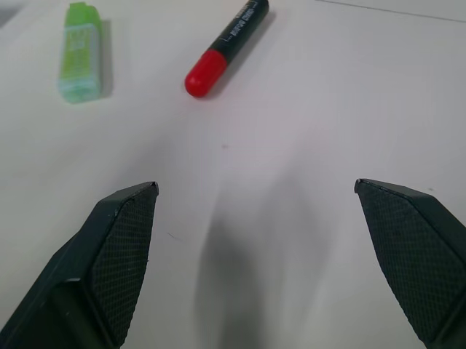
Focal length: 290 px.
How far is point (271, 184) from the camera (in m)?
0.152
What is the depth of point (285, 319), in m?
0.116
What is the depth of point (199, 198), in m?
0.147
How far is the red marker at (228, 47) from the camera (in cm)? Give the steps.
Real size ≈ 1.7 cm
Edges: (217, 38), (236, 53)
Size in the image = √((236 − 217)² + (53 − 38)²) = 24 px
Depth = focal length × real size ÷ size in the image = 290 × 1.7 ÷ 24 = 20.5 cm
